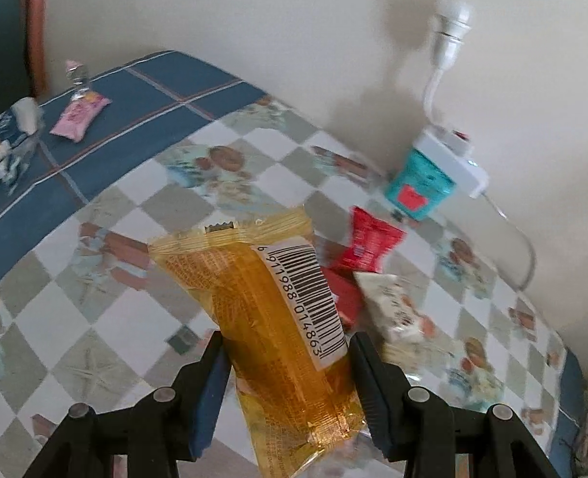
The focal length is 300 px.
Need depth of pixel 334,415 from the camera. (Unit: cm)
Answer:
9.3 cm.
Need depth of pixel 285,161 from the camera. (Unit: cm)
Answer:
41.0 cm.
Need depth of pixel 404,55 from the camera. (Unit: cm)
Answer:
35.3 cm.
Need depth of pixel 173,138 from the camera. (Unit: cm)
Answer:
36.8 cm.
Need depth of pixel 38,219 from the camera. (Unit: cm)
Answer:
23.9 cm.
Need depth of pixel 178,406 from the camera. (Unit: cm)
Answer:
6.7 cm.
